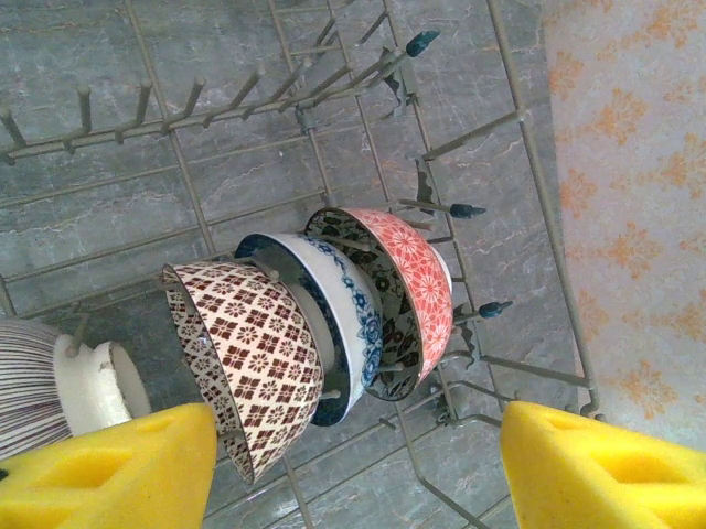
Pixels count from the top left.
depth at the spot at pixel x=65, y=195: 0.270m
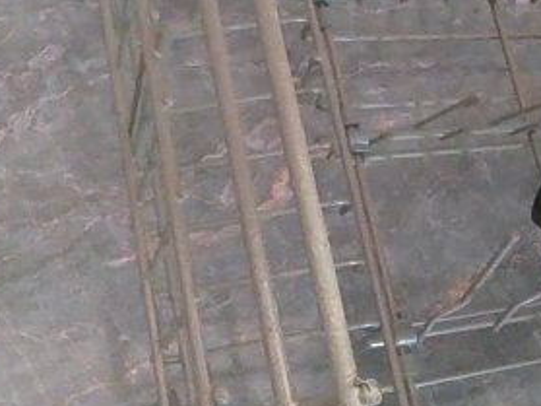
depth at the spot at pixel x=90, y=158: 0.390m
